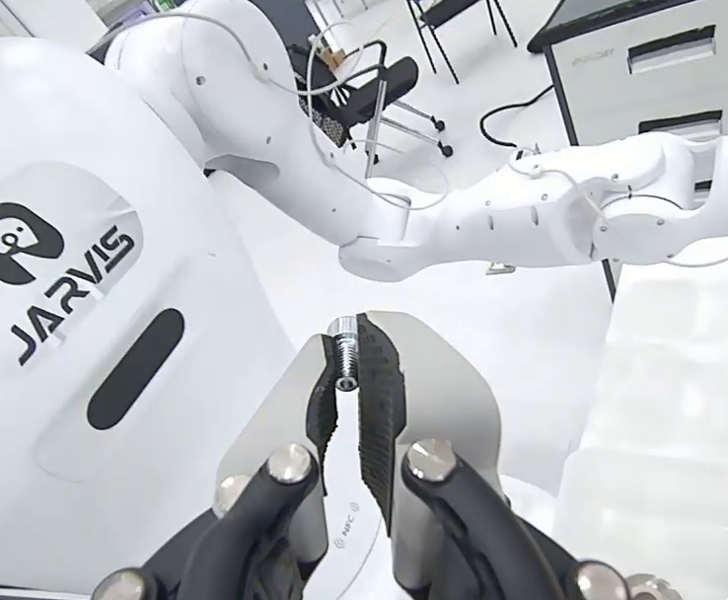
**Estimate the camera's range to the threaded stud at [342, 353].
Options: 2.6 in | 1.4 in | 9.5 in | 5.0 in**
5.0 in

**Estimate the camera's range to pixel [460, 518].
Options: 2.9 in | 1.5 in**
2.9 in

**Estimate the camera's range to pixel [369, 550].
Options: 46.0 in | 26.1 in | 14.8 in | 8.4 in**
14.8 in

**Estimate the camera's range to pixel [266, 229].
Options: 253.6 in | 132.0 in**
132.0 in

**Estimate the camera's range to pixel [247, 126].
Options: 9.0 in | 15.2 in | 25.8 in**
15.2 in

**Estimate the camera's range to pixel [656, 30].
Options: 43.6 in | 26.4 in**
26.4 in

